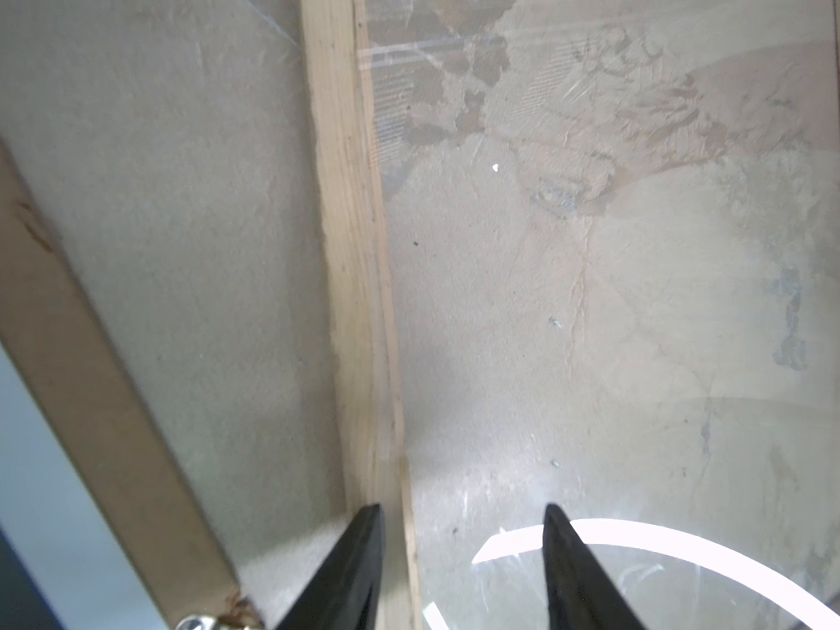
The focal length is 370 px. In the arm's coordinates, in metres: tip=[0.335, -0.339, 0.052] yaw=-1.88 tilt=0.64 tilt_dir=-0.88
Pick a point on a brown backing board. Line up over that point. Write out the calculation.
Brown backing board: at (69, 369)
Going straight down, the gripper lands at: (419, 480)
Error right in the picture ≈ -0.091 m
Error up in the picture ≈ 0.039 m
Picture right, in the arm's axes = (cos(yaw), sin(yaw)) = (cos(-1.88), sin(-1.88)) = (-0.304, -0.953)
Picture up, in the arm's axes = (-sin(yaw), cos(yaw)) = (0.953, -0.304)
Move = error right × picture right + error up × picture up = -0.091 × (-0.304, -0.953) + 0.039 × (0.953, -0.304) = (0.065, 0.075) m
Goal = tip + move = (0.335, -0.339) + (0.065, 0.075) = (0.400, -0.264) m
Length of the move = √(0.065² + 0.075²) = 0.099 m
Lined up already (within 0.02 m)? 0.099 ≥ 0.02, so no
